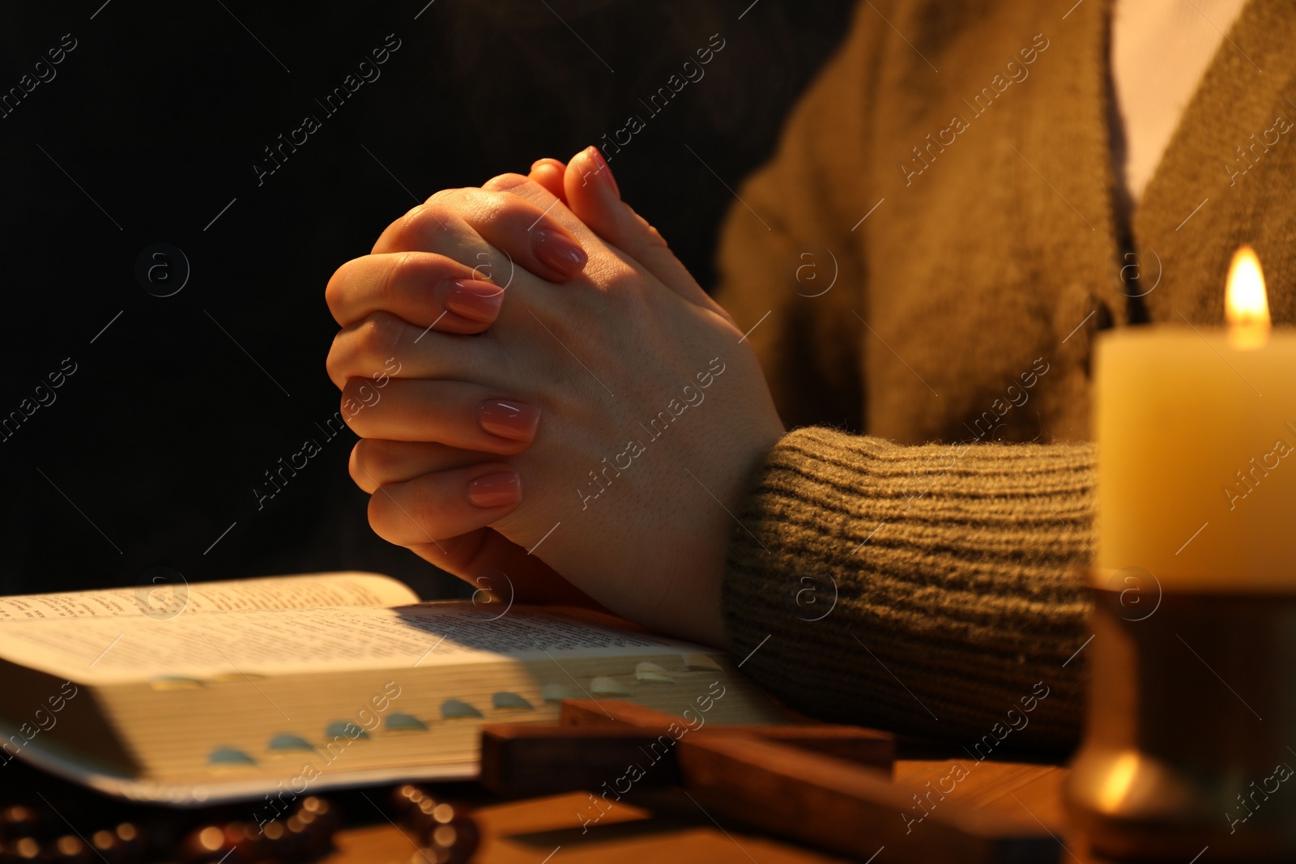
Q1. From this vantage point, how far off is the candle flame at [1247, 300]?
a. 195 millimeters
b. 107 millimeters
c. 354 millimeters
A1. c.

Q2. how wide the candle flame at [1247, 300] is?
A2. 9 millimeters

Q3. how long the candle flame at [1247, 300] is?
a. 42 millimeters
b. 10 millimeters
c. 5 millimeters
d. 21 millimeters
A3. d.

